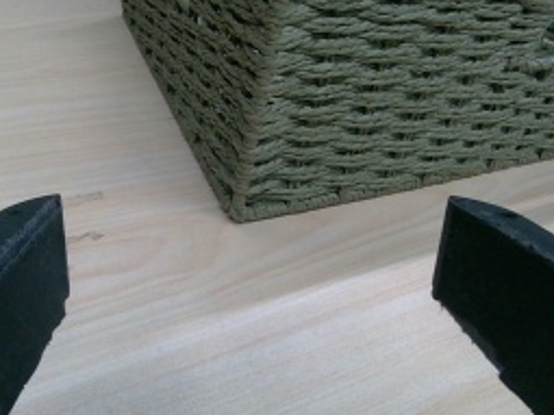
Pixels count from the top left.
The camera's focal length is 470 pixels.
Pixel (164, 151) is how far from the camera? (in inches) 10.5 inches.
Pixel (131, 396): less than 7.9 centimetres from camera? No.
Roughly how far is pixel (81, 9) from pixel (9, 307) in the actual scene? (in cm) 37.7 centimetres.
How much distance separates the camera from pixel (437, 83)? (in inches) 9.3 inches.
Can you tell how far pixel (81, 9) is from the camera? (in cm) 37.5 centimetres.
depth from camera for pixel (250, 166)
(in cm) 21.6 centimetres.
